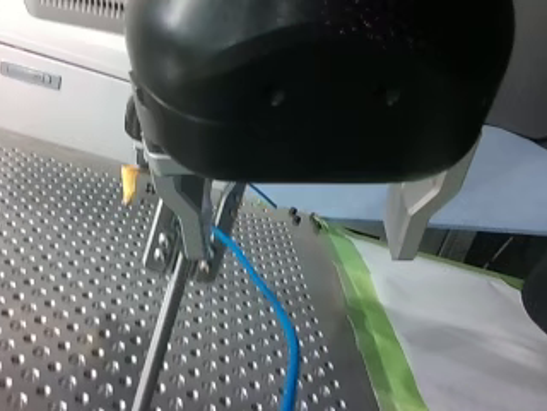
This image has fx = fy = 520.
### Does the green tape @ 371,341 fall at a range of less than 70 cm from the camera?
Yes

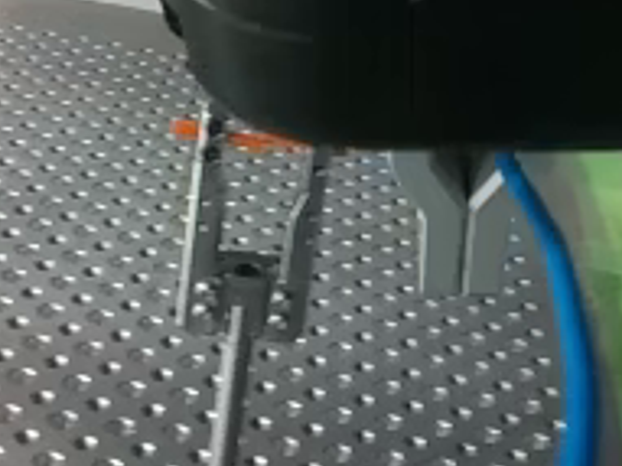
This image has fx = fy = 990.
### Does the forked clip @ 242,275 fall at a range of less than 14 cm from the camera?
No

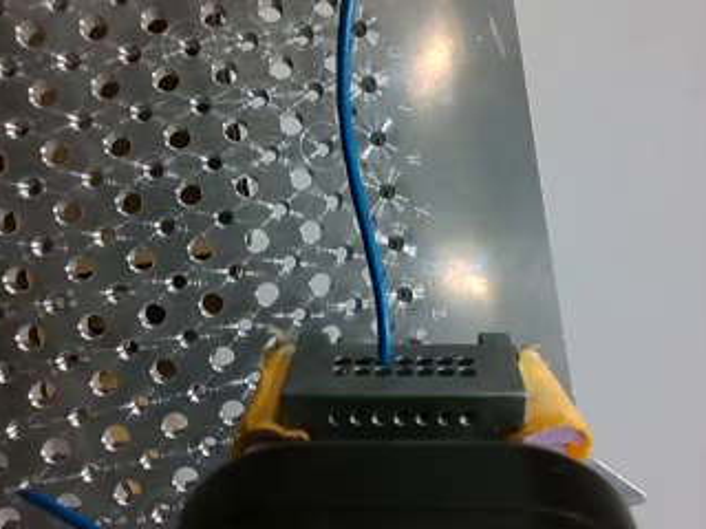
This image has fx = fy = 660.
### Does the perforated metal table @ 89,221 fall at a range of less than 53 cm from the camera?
Yes

